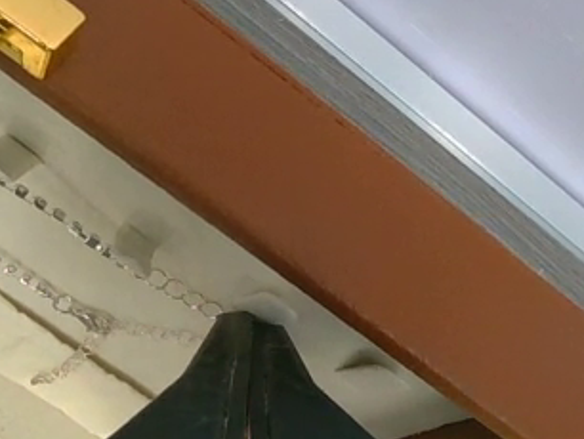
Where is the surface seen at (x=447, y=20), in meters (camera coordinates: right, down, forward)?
(0.074, -0.095, 0.362)

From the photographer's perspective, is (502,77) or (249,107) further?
(502,77)

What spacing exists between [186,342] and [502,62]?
25.7 cm

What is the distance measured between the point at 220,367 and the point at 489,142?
312mm

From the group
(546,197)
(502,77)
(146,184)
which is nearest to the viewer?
(146,184)

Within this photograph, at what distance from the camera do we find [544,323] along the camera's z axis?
4.61 inches

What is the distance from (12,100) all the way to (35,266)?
53 mm

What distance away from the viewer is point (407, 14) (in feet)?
1.22

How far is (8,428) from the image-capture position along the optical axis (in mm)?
225

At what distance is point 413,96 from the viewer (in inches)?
15.14

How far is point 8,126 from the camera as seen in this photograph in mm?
135

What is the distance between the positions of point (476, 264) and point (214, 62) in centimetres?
4.9

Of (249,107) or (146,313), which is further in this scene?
(146,313)

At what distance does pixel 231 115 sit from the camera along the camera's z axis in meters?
0.10

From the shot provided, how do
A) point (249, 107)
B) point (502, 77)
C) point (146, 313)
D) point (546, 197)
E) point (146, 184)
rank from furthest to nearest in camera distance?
point (546, 197)
point (502, 77)
point (146, 313)
point (146, 184)
point (249, 107)

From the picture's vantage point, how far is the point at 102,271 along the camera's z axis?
160 mm

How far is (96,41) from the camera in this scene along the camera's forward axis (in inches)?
3.75

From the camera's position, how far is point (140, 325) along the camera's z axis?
171 mm

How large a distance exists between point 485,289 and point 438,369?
1.6 cm

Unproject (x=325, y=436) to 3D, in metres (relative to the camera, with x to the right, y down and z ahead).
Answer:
(0.004, 0.025, 0.086)

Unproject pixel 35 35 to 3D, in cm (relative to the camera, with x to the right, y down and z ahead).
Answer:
(-3.0, -2.1, 8.7)

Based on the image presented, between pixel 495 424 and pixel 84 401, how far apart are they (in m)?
0.14

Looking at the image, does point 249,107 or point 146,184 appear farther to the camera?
point 146,184
